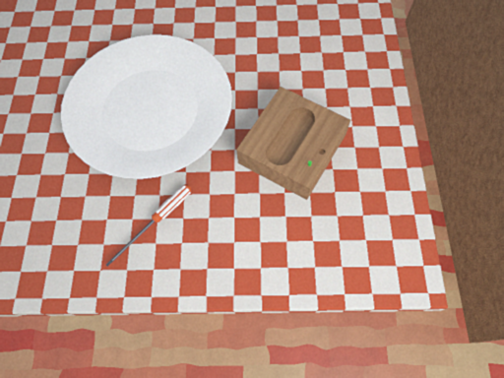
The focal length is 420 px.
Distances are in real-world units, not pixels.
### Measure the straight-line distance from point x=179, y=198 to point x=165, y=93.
0.184 metres

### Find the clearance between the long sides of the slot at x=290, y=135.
0.037 metres

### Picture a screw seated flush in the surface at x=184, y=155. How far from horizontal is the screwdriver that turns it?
66°

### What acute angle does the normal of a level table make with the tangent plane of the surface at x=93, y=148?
66°

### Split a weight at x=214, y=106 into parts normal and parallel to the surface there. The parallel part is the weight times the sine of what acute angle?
24°

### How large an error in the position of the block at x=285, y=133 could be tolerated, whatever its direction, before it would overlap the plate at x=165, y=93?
0.038 metres

